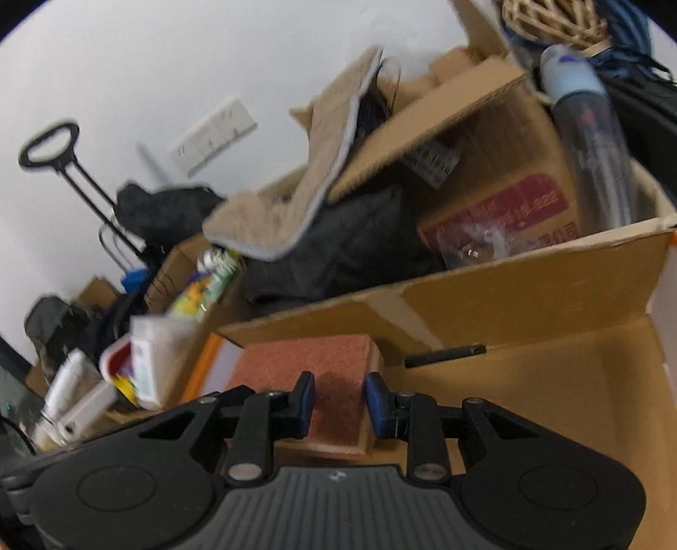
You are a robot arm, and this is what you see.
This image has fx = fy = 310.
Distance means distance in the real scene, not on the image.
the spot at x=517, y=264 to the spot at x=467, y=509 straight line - 12.8 centimetres
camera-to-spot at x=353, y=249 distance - 20.8 centimetres
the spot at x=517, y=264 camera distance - 13.8 centimetres
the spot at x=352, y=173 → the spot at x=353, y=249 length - 8.1 centimetres
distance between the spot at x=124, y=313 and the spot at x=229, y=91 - 52.3 centimetres
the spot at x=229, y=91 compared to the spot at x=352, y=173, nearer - the spot at x=352, y=173
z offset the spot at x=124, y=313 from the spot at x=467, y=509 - 46.7 centimetres
